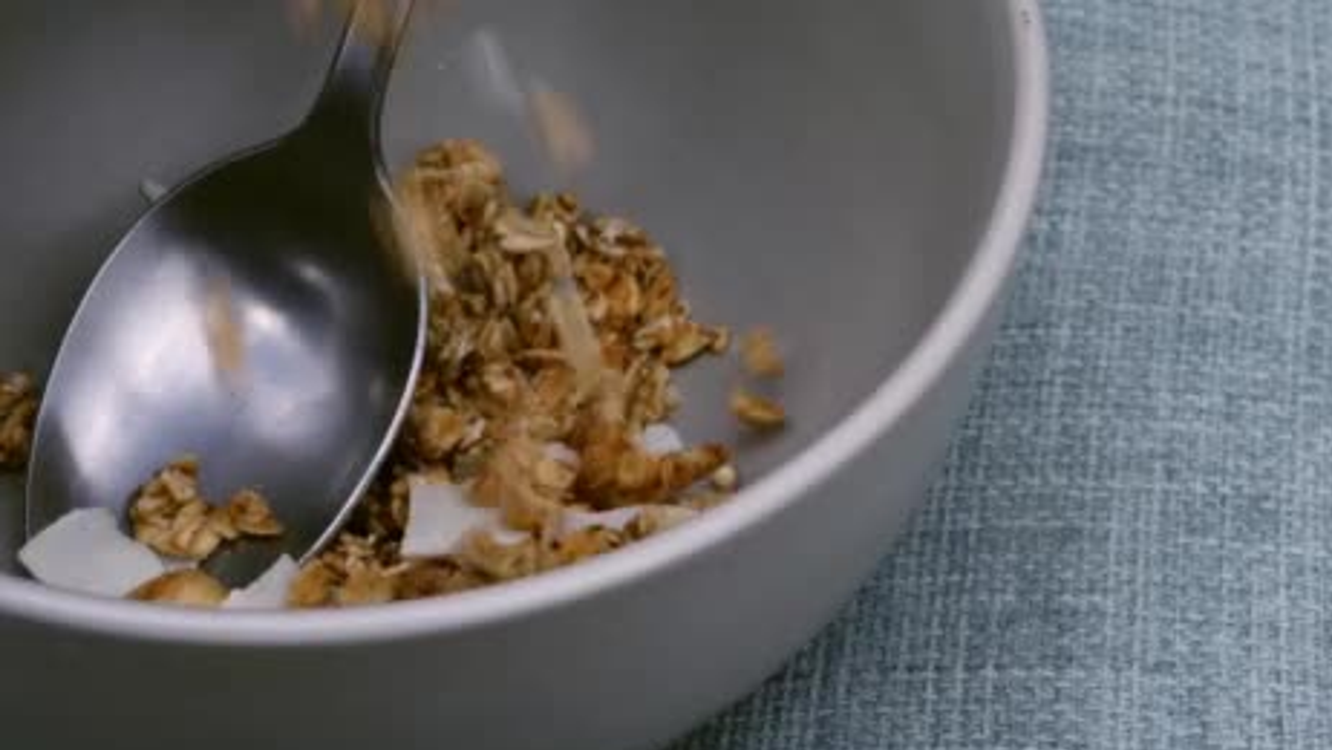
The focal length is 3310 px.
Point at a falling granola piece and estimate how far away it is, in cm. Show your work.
Pixel: (223, 333)
Endpoints: (214, 278), (232, 382)
Apparent size = sqrt((232 - 214)^2 + (382 - 278)^2) = 106 px
True size: about 1.2 cm
Depth = focal length * true size / apparent size = 3310 * 1.2 / 106 = 37.5 cm
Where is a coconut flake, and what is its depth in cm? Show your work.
Pixel: (90, 555)
Endpoints: (24, 546), (162, 566)
Apparent size = sqrt((162 - 24)^2 + (566 - 546)^2) = 139 px
True size: about 1.4 cm
Depth = focal length * true size / apparent size = 3310 * 1.4 / 139 = 33.3 cm
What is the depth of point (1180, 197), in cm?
39.1
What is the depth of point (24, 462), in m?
0.355
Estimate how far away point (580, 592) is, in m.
0.283
